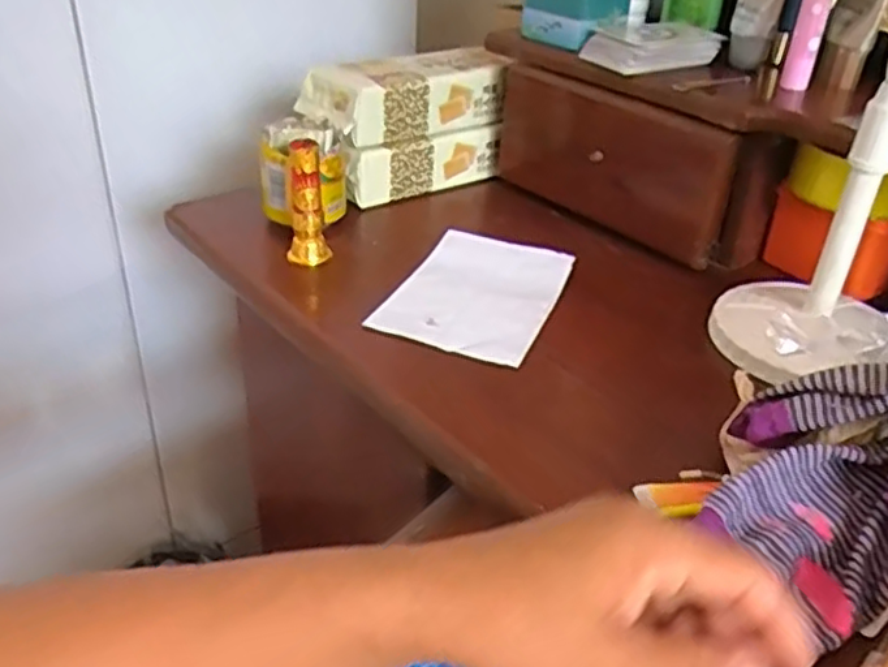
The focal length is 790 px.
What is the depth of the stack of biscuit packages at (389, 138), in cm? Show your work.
Endpoints: (293, 107), (503, 105)
True size ≈ 18.6 cm
Size in the image = √((503 - 293)² + (107 - 105)²) = 210 px
Depth = focal length · true size / size in the image = 790 · 18.6 / 210 = 70.0 cm
